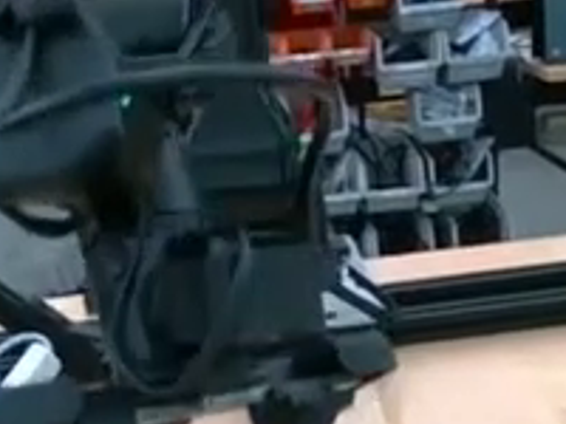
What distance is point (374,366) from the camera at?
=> Roughly 0.386 metres.
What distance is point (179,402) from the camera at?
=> Roughly 0.331 metres.
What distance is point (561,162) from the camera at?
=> Roughly 3.955 metres.
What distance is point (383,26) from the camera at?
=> Roughly 2.235 metres.
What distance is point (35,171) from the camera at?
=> Roughly 0.300 metres.
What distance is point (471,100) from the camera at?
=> Roughly 2.289 metres.
